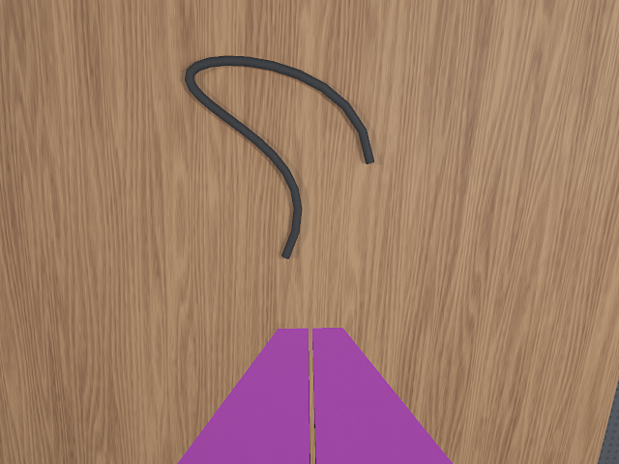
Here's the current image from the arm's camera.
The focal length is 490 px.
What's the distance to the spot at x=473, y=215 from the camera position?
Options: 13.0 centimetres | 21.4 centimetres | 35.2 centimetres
35.2 centimetres
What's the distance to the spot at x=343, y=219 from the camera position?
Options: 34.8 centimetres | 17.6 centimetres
34.8 centimetres
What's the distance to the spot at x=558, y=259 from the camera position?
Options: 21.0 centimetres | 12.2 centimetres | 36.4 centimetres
36.4 centimetres
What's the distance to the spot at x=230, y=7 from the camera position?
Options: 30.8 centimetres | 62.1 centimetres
30.8 centimetres
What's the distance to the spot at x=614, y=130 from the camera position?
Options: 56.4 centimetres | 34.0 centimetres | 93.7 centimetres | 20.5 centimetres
34.0 centimetres
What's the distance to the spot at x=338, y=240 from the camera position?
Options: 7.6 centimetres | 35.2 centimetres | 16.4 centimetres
35.2 centimetres
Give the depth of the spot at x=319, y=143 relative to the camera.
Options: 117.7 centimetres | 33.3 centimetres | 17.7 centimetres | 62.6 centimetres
33.3 centimetres
